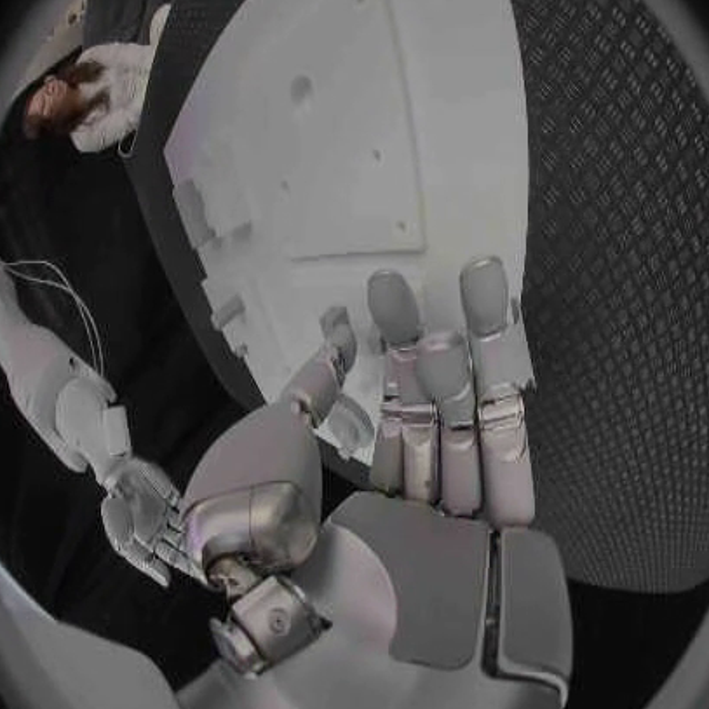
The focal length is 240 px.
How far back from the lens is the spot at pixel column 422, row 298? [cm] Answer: Roughly 12.6 centimetres.
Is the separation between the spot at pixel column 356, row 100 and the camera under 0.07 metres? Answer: No
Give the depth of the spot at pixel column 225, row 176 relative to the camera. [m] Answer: Depth: 0.156 metres.
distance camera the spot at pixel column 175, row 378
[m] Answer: The camera is 1.069 metres from the spot at pixel column 175, row 378.
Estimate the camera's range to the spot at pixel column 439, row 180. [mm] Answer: I'd estimate 91 millimetres.
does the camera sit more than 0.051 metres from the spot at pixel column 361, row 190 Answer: Yes
